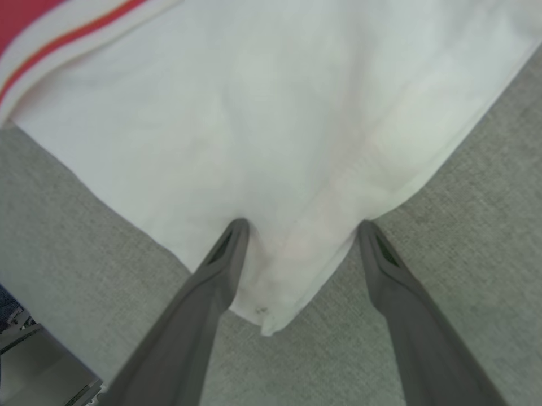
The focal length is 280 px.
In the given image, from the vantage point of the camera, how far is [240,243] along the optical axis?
101 mm

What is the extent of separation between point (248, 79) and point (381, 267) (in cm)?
8.4

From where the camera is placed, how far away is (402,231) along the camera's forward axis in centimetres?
10.4

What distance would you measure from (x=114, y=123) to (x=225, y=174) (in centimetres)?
5.7

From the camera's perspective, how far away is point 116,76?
0.397 ft

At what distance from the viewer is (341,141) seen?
103 mm

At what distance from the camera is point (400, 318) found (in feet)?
0.233

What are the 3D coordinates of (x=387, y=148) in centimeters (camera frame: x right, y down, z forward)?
(4.3, -2.0, 9.8)

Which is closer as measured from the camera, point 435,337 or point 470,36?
point 435,337

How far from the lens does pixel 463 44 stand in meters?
0.085

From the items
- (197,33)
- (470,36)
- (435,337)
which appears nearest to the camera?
(435,337)

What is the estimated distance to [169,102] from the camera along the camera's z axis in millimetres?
118

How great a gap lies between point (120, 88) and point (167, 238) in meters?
0.069

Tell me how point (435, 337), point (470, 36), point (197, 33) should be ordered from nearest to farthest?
point (435, 337), point (470, 36), point (197, 33)

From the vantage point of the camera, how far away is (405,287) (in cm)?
7.5

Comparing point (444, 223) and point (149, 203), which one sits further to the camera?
point (149, 203)

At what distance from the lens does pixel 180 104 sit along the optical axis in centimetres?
11.7

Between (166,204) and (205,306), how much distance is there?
0.067m

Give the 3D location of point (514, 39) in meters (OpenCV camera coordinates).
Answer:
(0.079, -0.054, 0.081)

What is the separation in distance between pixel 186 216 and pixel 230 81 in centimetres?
6.1

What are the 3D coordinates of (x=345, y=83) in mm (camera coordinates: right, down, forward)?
(27, -44, 99)

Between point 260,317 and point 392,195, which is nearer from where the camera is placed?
point 392,195
